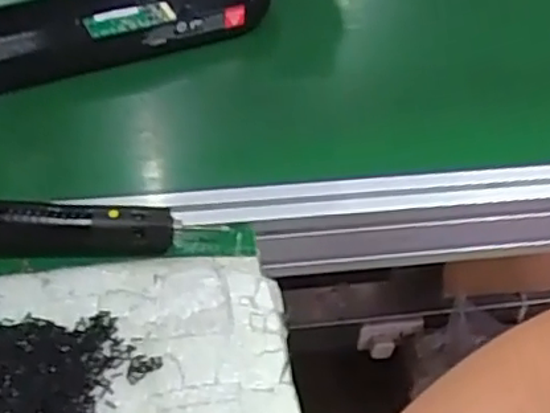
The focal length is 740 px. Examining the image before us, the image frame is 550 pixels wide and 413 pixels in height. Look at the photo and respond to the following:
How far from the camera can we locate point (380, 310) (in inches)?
52.16

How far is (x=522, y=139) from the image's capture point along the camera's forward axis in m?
1.644

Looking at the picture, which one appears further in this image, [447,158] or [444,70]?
[447,158]

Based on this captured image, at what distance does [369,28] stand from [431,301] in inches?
19.61

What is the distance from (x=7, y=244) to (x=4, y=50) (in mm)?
294

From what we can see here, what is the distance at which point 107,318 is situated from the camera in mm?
541

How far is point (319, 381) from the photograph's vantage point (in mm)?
1310

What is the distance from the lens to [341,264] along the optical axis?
0.697 metres

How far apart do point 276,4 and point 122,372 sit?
0.501 meters

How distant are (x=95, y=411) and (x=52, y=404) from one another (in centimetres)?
2.9

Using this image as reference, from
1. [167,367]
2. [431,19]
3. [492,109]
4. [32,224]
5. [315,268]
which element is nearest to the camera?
[167,367]

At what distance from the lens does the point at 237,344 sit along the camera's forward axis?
1.748 feet

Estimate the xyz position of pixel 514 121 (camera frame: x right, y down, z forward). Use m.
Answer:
(0.511, -0.182, 1.601)

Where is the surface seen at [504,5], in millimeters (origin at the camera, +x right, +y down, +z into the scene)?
(400, -349, 1311)

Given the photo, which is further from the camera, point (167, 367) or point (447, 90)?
point (447, 90)

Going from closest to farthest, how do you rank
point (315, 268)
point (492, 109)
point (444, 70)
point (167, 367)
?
1. point (167, 367)
2. point (315, 268)
3. point (444, 70)
4. point (492, 109)

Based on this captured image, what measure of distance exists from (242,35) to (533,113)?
97.6 centimetres

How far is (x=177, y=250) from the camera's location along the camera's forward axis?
594mm

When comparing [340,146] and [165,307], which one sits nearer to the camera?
[165,307]

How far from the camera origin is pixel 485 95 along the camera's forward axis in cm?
149.6

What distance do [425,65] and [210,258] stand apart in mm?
826

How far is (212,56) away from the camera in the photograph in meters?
0.791

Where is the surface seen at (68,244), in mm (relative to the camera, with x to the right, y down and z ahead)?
(-163, 30, 580)
